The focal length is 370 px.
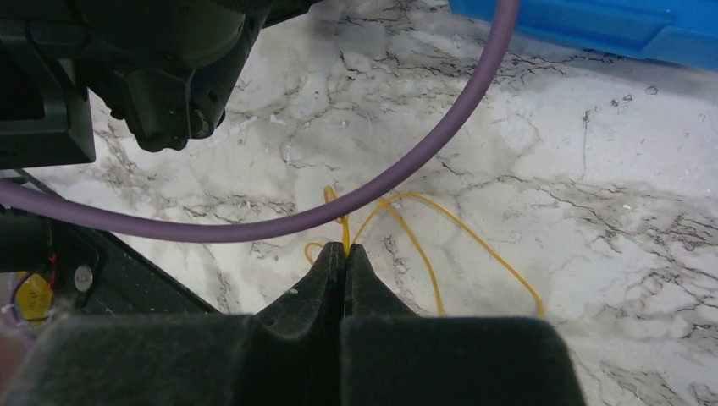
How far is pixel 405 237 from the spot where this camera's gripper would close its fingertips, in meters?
0.120

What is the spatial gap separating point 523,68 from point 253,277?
0.260 m

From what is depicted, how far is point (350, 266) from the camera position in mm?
114

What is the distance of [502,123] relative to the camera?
0.242 m

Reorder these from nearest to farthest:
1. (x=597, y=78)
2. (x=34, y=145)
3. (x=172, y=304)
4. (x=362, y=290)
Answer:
(x=362, y=290) < (x=34, y=145) < (x=597, y=78) < (x=172, y=304)

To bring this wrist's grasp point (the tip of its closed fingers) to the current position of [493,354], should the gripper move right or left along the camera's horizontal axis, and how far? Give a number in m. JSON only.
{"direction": "right", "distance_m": 0.017}

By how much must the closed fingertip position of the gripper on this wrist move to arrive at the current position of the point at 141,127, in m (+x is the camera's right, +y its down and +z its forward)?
(-0.092, -0.054, 0.012)

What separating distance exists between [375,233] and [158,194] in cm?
23.4

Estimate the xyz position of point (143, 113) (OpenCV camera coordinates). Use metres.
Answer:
(-0.092, -0.039, 0.155)

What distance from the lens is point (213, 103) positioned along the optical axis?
0.166 m

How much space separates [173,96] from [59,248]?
382 millimetres

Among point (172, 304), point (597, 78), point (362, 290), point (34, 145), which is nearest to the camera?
point (362, 290)

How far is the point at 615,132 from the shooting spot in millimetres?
217

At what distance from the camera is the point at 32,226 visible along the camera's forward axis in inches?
15.58

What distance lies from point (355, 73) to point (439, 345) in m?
0.280

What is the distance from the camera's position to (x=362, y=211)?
0.911ft

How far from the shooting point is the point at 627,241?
0.695 ft

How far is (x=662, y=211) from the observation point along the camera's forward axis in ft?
0.676

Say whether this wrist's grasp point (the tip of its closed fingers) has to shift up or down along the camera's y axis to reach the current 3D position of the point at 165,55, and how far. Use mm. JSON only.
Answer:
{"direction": "up", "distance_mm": 70}

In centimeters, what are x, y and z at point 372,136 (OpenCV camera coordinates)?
(0.9, -5.2, 27.8)

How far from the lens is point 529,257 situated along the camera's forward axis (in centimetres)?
23.2

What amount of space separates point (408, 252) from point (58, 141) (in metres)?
0.202

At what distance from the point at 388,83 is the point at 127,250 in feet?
1.038

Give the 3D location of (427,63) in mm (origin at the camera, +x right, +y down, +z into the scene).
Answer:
(48, -103, 265)

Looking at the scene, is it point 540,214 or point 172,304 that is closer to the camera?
point 540,214

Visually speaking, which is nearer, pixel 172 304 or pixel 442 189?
pixel 442 189

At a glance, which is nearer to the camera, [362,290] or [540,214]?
[362,290]
